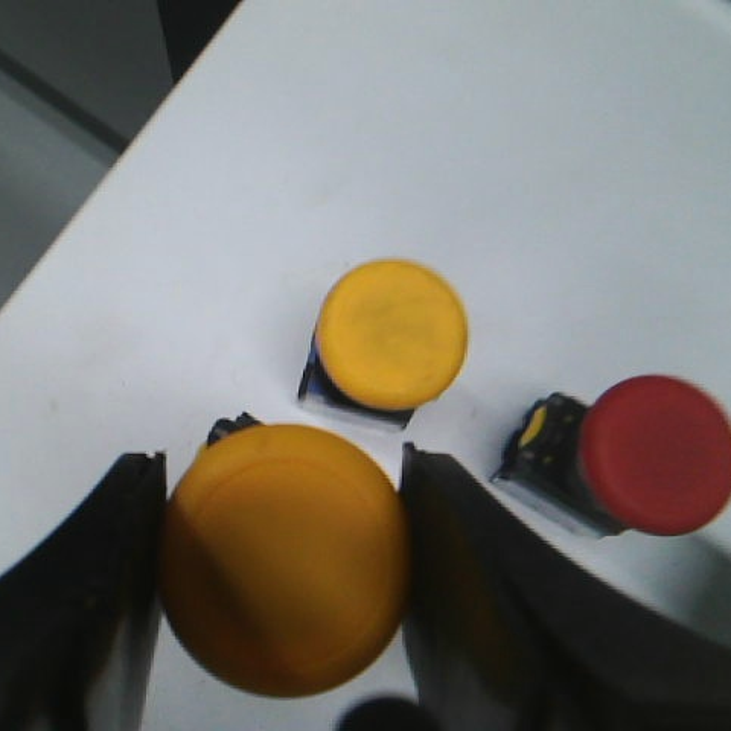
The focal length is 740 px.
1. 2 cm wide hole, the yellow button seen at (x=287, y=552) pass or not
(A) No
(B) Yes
A
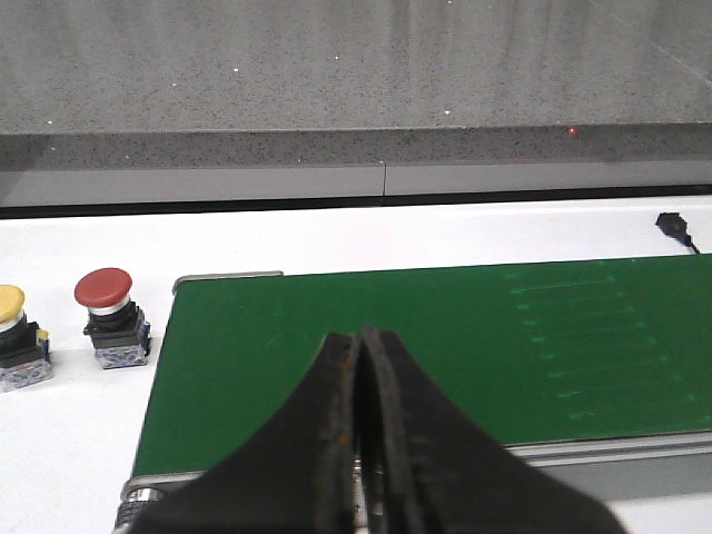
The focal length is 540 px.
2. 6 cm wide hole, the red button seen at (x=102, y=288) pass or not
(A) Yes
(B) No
A
